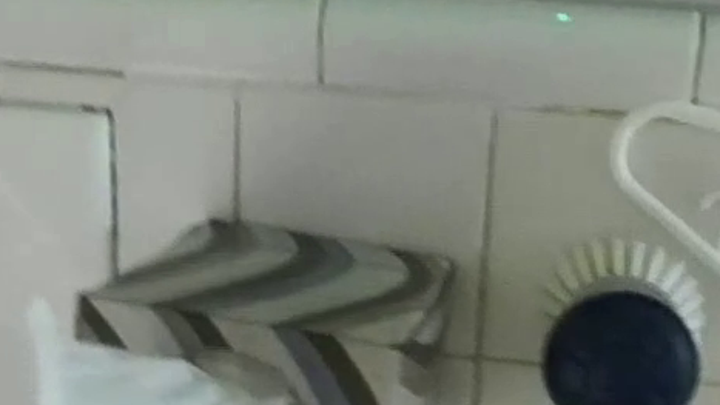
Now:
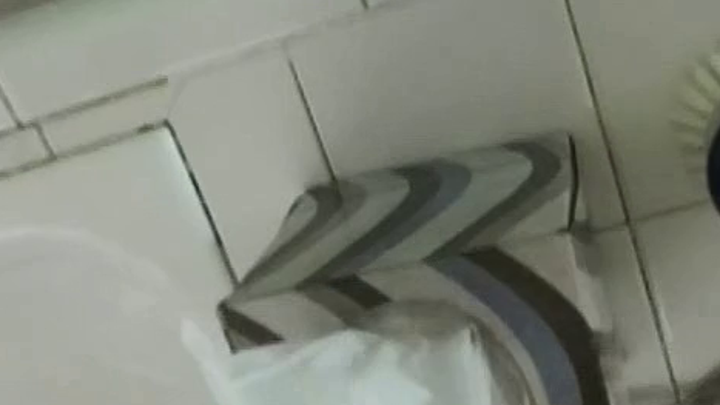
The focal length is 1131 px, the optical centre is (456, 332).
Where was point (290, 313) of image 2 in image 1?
[139, 326]
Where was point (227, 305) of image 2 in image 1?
[88, 297]
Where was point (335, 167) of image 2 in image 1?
[242, 209]
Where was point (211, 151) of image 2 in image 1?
[138, 152]
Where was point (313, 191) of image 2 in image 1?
[214, 223]
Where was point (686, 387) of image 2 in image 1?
out of view
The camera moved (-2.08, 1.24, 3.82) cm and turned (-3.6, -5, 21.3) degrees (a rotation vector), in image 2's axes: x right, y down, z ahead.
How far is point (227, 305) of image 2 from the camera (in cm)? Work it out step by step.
Same point in image 1: (88, 297)
Lens distortion: small
Without the rotation = (88, 297) rotated by (3.6, 5, -21.3) degrees = (191, 344)
Shift in y = 344 - 305 = 39 px
Pixels from centre = 344 - 332 = 12 px
Depth = (focal length * move down - pixels from centre * move ahead) / shift = (1131 * 1.24 - 12 * 3.82) / 39 = (1402.44 - 45.84) / 39 = 1356.6 / 39 = 34.8 cm
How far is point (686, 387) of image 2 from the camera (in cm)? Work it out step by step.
Same point in image 1: out of view, so can't triangulate
Depth: about 48.9 cm
